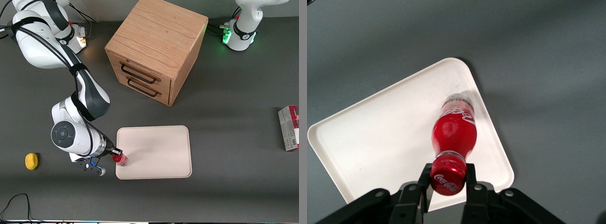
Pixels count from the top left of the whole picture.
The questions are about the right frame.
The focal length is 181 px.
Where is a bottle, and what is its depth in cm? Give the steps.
Location: (454, 130)
Edges: (432, 144), (473, 148)
Size in the image = √((473 - 432)² + (148 - 144)²) = 41 px
Real size ≈ 4.2 cm
Distance = focal length × real size / size in the image = 181 × 4.2 / 41 = 18.5 cm
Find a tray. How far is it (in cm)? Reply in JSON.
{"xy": [377, 145], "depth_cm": 36.4}
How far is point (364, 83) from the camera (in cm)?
33.7
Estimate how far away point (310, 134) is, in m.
0.373
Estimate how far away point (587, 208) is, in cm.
33.5
